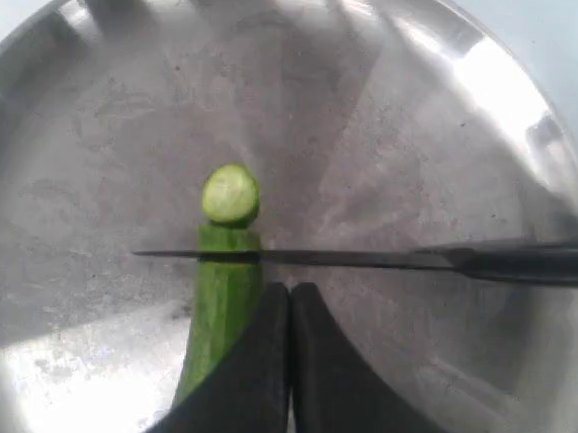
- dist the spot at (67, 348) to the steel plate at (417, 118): 0.153 m
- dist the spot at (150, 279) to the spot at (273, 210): 0.050 m
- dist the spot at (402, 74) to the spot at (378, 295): 0.087 m
